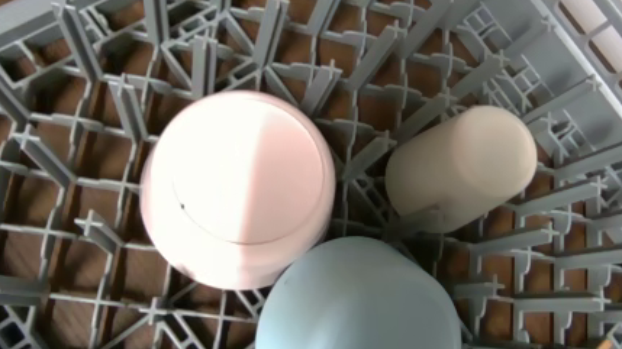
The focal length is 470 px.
Could you tell me how far apart the spot at (403, 215) and the spot at (121, 299) really are?
A. 0.203 meters
B. 0.437 meters
-> A
Straight-line distance, the spot at (251, 81) to the spot at (199, 90)?
A. 0.043 meters
B. 0.021 meters
C. 0.179 meters
D. 0.088 meters
-> A
What's the distance from my viewpoint to the spot at (121, 299)?
A. 0.306 meters
B. 0.843 meters
C. 0.429 meters
D. 0.601 meters
-> A
Quick one: the spot at (239, 244) or the spot at (199, 90), which is farther out from the camera?
A. the spot at (239, 244)
B. the spot at (199, 90)
-> B
